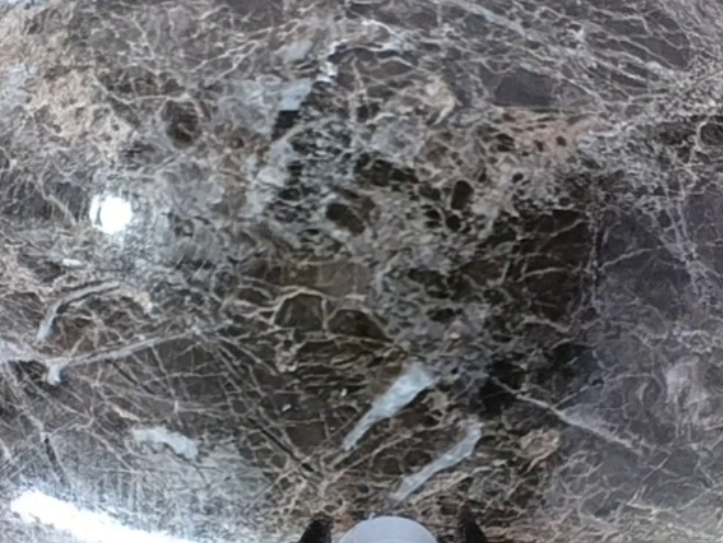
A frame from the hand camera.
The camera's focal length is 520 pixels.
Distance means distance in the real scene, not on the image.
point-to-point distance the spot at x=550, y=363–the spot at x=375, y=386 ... 1.4 in
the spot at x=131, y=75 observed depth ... 4.0 in
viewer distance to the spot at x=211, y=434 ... 4.0 in
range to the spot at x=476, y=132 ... 3.9 in
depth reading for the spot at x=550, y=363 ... 4.0 in
